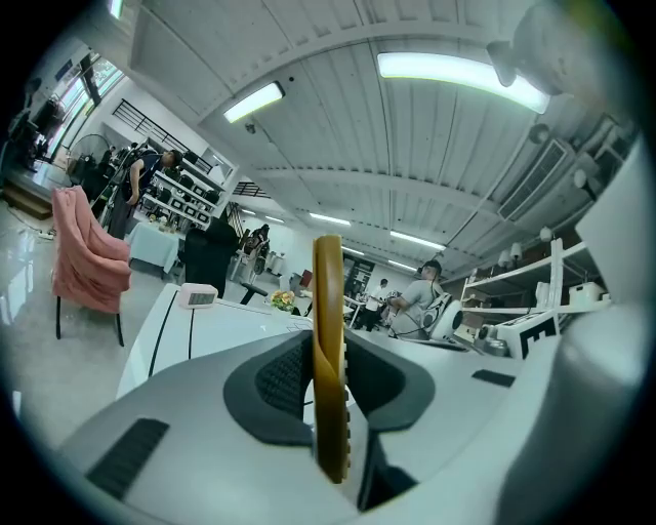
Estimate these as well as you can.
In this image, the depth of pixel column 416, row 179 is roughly 6.8 ft.
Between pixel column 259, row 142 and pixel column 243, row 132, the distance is 1.2 ft.
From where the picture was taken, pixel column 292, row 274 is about 17.0 ft away.
